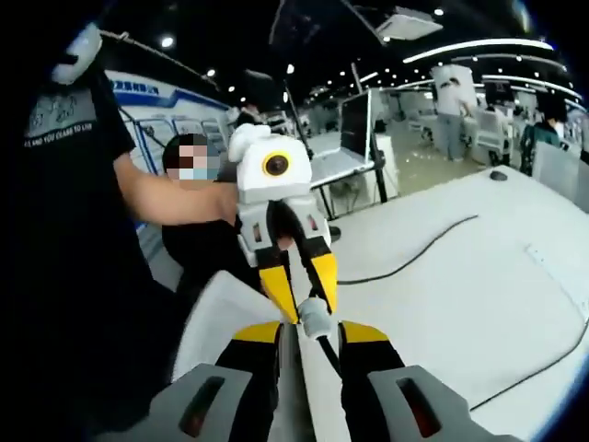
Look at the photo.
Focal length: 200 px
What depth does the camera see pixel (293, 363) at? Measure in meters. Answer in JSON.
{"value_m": 0.299}

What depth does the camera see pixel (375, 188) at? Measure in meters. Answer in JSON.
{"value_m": 2.041}

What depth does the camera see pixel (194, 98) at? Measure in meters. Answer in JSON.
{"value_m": 2.245}

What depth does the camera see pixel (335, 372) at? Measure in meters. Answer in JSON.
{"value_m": 0.247}

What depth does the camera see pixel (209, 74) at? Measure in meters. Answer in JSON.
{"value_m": 2.382}

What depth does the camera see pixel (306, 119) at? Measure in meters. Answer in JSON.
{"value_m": 4.252}

